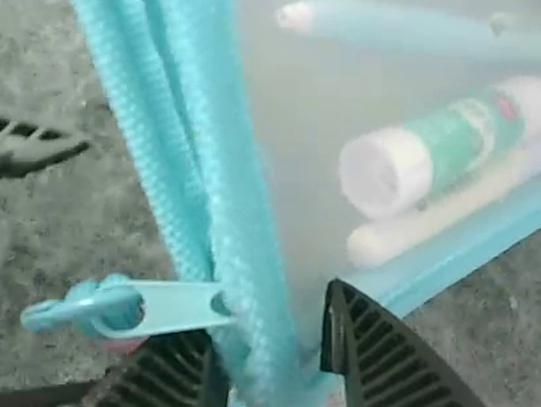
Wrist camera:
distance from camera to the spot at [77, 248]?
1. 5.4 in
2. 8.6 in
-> 2
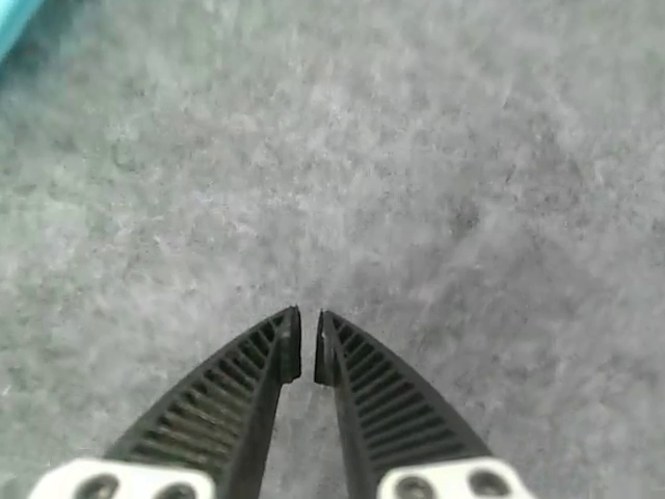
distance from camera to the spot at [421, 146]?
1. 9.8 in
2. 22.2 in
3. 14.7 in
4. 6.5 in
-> 4
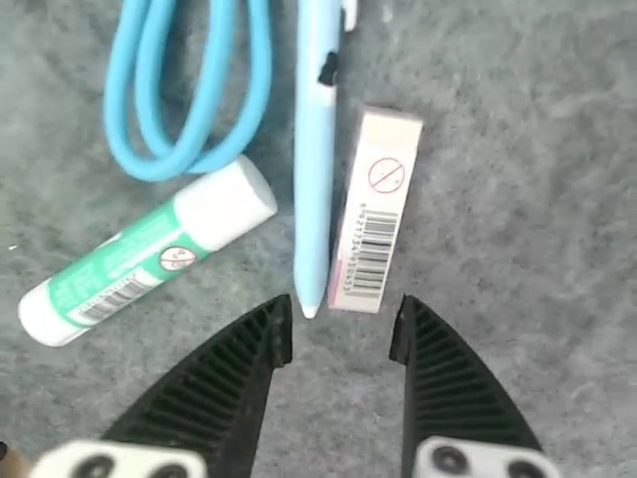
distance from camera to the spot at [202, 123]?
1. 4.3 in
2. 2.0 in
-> 1
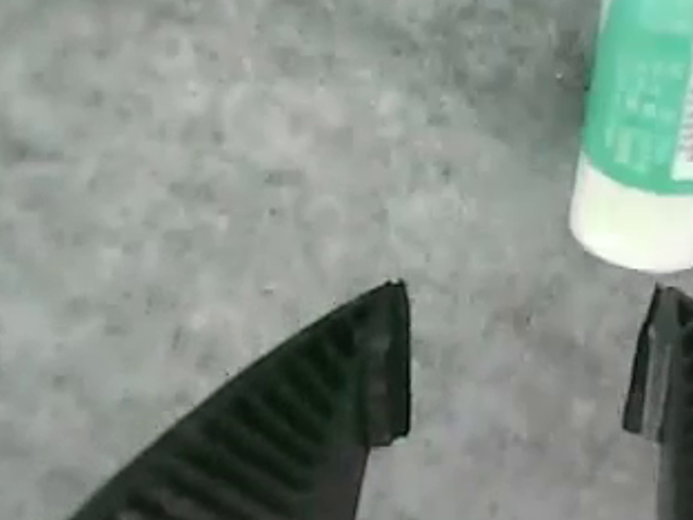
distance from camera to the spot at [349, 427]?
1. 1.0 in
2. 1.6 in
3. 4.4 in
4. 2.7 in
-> 3
